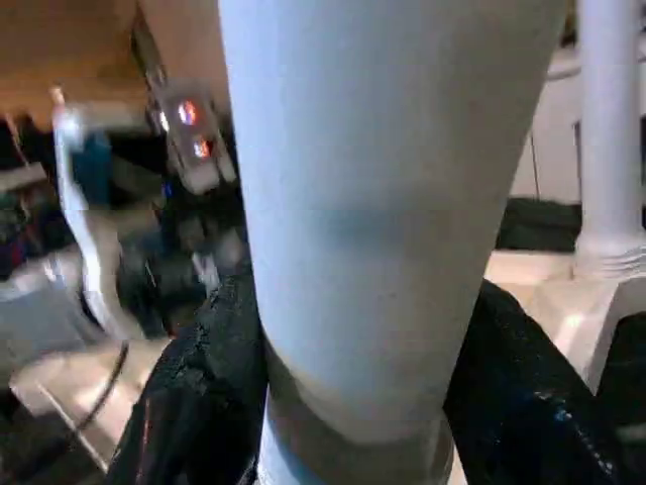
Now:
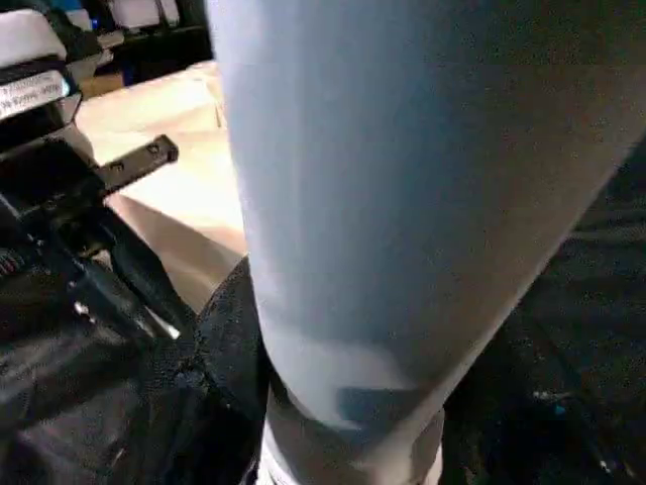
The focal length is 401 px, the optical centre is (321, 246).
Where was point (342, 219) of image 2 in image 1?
out of view
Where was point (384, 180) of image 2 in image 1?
out of view
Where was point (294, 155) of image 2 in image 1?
out of view
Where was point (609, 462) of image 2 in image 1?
on the gripper
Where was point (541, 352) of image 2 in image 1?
on the gripper
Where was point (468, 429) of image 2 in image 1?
on the gripper
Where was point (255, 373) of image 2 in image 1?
on the gripper
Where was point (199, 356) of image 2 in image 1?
on the gripper
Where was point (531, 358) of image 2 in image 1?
on the gripper
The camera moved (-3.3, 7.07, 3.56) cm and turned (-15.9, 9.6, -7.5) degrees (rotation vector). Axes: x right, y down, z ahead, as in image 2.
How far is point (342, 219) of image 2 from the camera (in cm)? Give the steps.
In image 1: out of view, so can't triangulate
Depth ≈ 4.8 cm
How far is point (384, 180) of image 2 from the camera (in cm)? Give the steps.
In image 1: out of view, so can't triangulate
Depth ≈ 4.4 cm
